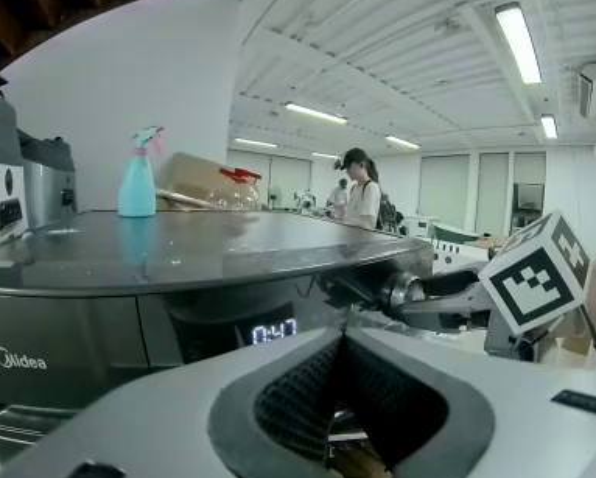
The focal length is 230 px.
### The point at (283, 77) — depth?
Roughly 121.4 inches.

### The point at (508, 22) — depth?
Roughly 31.6 inches.

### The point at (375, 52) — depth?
Roughly 83.7 inches.

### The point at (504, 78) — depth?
Roughly 72.6 inches.

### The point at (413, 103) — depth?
Roughly 124.3 inches.

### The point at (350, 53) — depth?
Roughly 89.0 inches.

